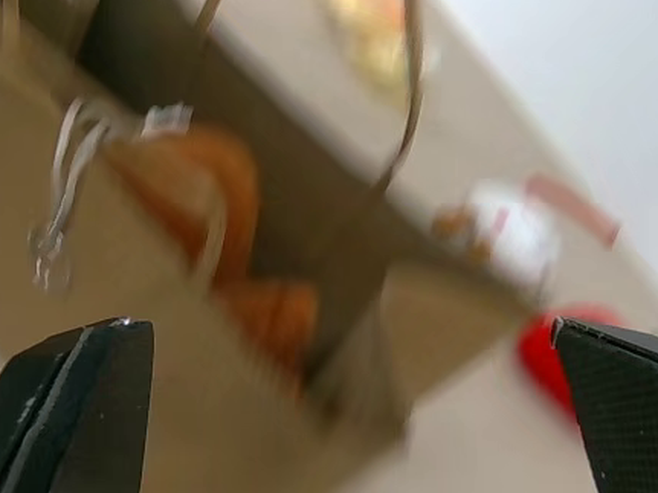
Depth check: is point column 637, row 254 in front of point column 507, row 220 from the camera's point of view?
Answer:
No.
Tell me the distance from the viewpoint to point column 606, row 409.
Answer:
0.087 m.
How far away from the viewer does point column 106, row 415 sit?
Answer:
0.071 m.
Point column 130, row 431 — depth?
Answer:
0.082 m.
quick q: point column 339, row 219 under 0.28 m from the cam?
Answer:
Yes.
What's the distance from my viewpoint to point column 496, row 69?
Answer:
0.741 m.
